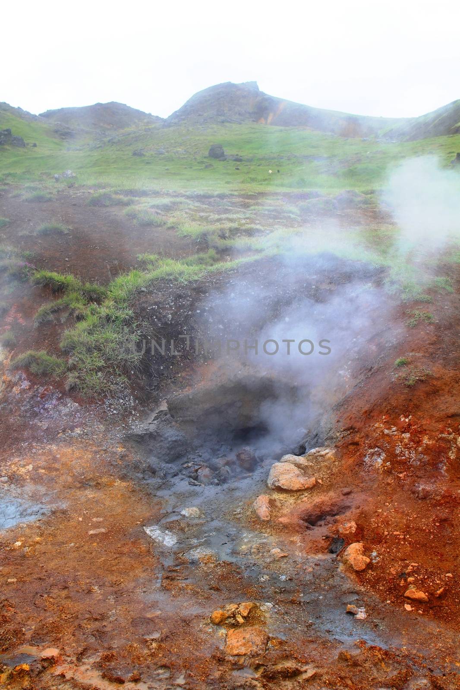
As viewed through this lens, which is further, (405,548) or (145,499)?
(145,499)

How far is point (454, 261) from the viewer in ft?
25.1

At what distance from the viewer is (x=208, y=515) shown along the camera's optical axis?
4.17 metres

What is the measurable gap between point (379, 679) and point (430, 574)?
901 mm

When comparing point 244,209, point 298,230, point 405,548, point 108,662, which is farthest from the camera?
point 244,209

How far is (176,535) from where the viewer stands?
3877 mm

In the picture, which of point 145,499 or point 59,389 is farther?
point 59,389

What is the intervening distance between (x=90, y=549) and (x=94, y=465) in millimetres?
1304

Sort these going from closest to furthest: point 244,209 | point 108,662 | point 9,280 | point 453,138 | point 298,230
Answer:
point 108,662 → point 9,280 → point 298,230 → point 244,209 → point 453,138

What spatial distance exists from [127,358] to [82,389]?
2.48ft

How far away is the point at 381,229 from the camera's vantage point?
10883mm

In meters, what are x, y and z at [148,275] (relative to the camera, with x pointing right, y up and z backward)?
(-1.36, 1.16, -7.38)

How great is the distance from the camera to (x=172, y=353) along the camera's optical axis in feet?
21.0

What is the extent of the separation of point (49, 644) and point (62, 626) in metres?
0.16

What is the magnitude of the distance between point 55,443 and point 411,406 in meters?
3.87

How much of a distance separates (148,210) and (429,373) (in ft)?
29.8

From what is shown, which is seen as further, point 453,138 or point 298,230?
point 453,138

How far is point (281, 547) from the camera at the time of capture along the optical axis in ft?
11.4

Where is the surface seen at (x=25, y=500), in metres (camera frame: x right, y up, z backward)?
(-1.99, -1.51, -4.32)

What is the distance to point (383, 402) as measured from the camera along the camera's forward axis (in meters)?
4.54

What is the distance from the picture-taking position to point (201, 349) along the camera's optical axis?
6441mm

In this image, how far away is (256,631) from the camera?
2570 mm

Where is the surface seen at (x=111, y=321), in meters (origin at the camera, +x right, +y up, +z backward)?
(-1.75, 0.36, -6.60)
